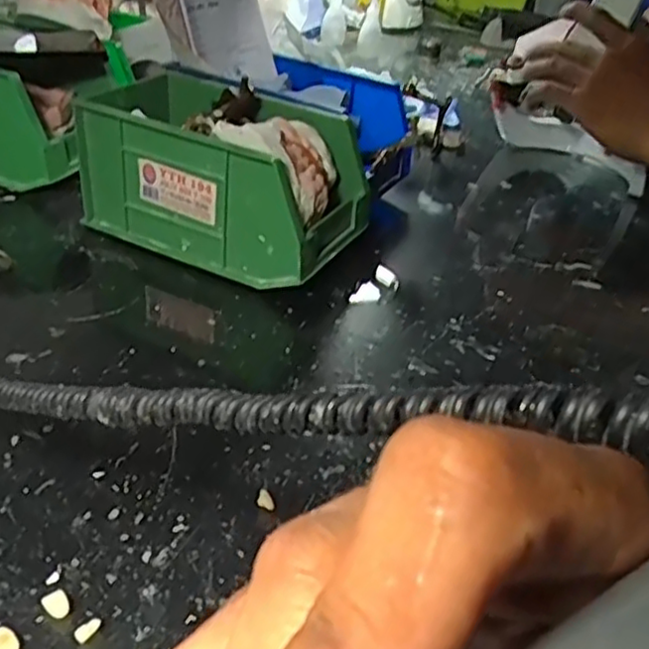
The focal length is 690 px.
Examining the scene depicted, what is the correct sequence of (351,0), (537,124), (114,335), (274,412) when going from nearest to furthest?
(274,412), (114,335), (537,124), (351,0)

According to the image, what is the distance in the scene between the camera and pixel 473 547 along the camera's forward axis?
80 mm

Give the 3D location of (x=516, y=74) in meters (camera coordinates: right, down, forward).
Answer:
(0.172, -0.224, 0.622)

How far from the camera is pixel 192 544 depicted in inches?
10.71

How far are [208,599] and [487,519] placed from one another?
0.654ft

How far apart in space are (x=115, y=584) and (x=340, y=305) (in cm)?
21.6

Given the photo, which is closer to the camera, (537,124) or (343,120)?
(343,120)

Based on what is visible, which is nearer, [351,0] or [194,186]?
[194,186]

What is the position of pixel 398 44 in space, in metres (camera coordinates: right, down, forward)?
(0.122, -0.462, 1.145)

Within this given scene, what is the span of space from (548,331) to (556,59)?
0.942 feet

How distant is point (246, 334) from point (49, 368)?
4.13 inches

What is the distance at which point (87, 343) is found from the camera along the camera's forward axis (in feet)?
1.217

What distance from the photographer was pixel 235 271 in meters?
0.433

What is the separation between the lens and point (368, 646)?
0.256 ft

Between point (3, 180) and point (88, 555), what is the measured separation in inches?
13.28

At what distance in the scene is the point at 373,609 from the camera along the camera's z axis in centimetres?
7.9

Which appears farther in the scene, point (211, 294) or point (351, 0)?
point (351, 0)

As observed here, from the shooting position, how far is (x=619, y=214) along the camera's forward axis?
0.578m

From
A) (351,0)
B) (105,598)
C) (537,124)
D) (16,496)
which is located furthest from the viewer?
(351,0)

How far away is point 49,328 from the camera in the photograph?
14.88 inches

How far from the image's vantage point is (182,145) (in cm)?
40.6

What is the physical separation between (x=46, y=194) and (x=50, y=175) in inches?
0.98

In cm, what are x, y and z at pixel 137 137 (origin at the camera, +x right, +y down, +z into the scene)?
(-11.2, -11.2, 41.8)
